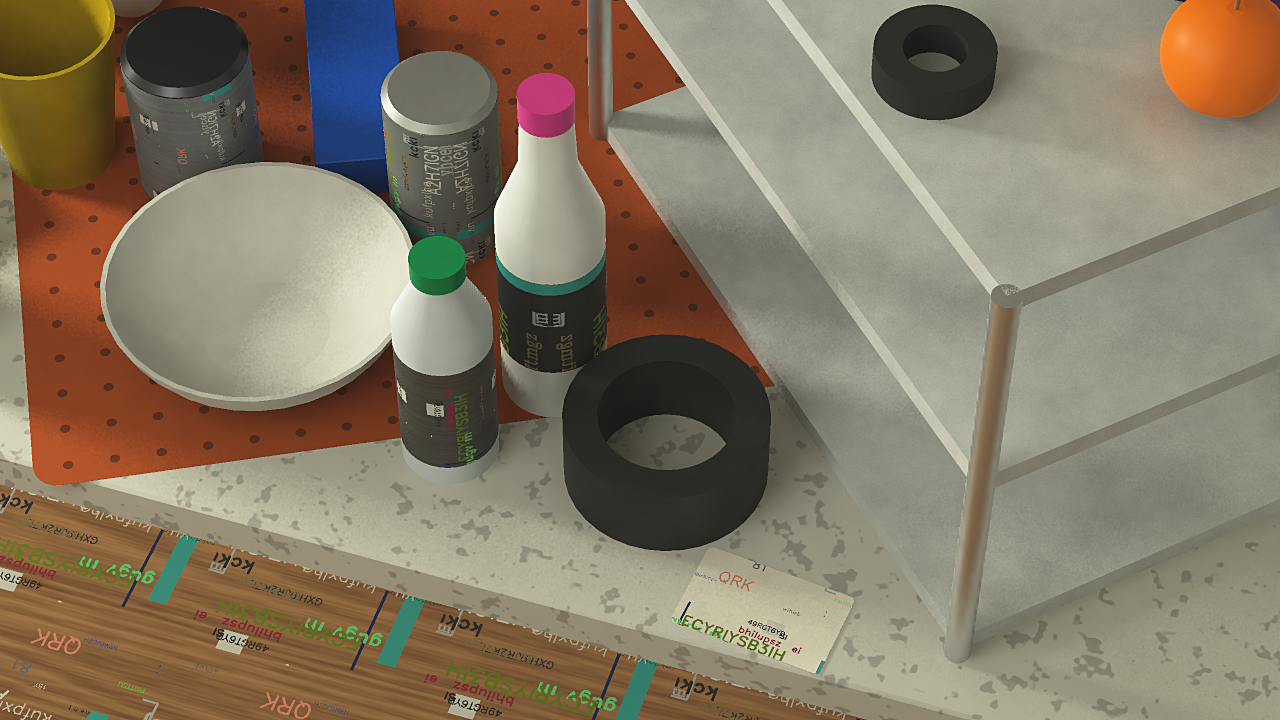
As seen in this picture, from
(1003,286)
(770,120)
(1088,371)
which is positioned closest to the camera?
(1003,286)

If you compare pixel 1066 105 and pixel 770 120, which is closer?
pixel 1066 105

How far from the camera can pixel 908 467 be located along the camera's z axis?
5.713ft

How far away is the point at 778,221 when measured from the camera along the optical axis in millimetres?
1856

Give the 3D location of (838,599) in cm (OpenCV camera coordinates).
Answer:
(10.7, 12.9, 170.0)

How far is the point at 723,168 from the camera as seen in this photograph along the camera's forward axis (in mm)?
1883

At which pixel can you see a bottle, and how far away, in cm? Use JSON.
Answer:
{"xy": [549, 254], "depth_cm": 167.2}

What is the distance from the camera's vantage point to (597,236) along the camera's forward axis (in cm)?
168.3

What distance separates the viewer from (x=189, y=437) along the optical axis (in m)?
1.770

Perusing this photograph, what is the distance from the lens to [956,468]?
5.711ft

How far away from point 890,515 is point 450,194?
0.313m

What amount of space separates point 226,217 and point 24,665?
1.064 m

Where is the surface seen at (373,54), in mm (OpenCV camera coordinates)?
(-162, -186, 1918)

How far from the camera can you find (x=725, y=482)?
1.690 metres

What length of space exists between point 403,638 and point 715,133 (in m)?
1.025

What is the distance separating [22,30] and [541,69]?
1.039 feet

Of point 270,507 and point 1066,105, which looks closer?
point 1066,105

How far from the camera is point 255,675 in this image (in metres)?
2.791
